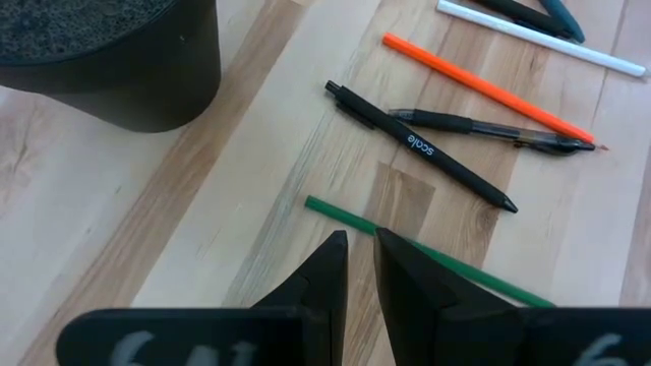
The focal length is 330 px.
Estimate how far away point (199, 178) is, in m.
0.20
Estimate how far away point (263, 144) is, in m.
0.21
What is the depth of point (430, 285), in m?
0.07
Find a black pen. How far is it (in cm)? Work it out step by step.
Position in the image: (351, 103)
Edges: (325, 87), (517, 209)
Span in the image = sqrt((517 - 325)^2 + (209 - 87)^2) = 227 px
True span ≈ 14.6 cm
Depth = focal length * true span / span in the image = 330 * 14.6 / 227 = 21.2 cm
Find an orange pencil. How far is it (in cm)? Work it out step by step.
Position in the image: (471, 80)
Edges: (384, 36), (591, 141)
Span in the image = sqrt((591 - 384)^2 + (141 - 36)^2) = 232 px
True span ≈ 16.1 cm
Depth = focal length * true span / span in the image = 330 * 16.1 / 232 = 22.9 cm
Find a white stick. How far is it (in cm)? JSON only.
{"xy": [617, 64], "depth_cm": 24.4}
